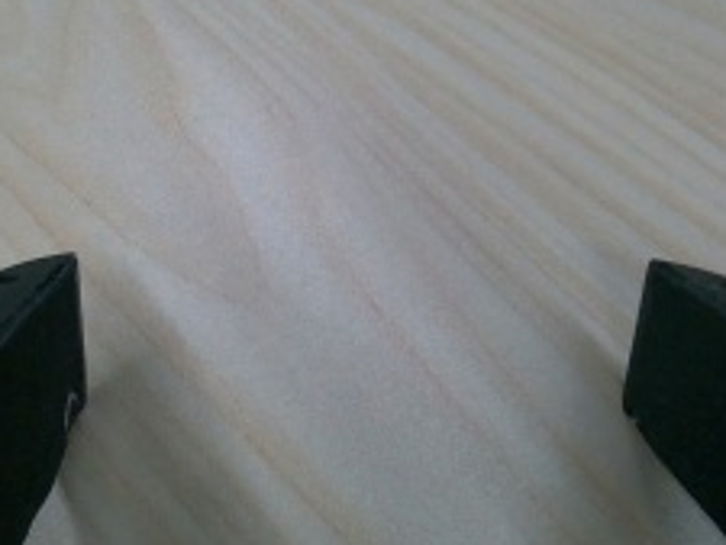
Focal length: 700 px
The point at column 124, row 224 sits 0.11 meters from the camera.
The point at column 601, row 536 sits 0.10 meters from the camera.
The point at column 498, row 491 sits 0.10 meters from the camera.
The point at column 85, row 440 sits 0.10 meters from the camera.
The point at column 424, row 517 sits 0.10 meters from the camera.
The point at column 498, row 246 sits 0.12 meters from the camera.
